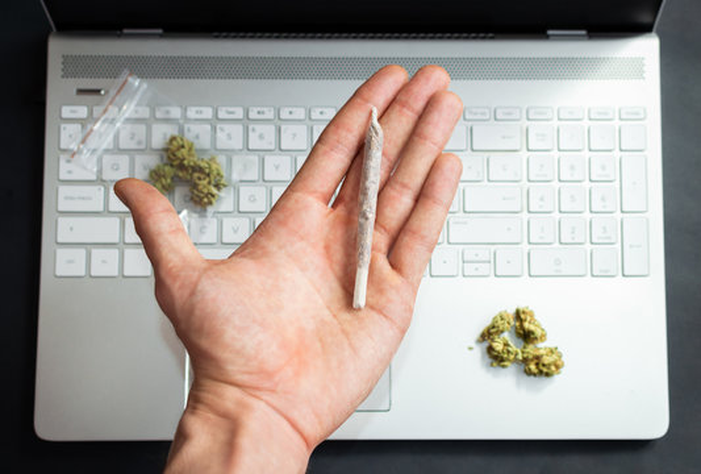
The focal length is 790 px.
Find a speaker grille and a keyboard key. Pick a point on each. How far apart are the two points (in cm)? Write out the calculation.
Speaker grille: at (350, 66), depth ≈ 46.8 cm
Keyboard key: at (484, 231), depth ≈ 45.9 cm
Gap across the image ≈ 12.5 cm
Depth gap = 46.8 − 45.9 = 0.9 cm
Straight-line distance = √(gap across the image² + depth gap²) = √(12.5² + 0.9²) = 12.5 cm
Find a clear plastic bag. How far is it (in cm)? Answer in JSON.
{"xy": [128, 137], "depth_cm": 46.1}
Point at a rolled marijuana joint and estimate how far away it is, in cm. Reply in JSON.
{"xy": [368, 207], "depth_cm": 38.1}
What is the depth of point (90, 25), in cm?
46.9
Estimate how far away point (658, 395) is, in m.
0.454
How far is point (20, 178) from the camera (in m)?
0.494
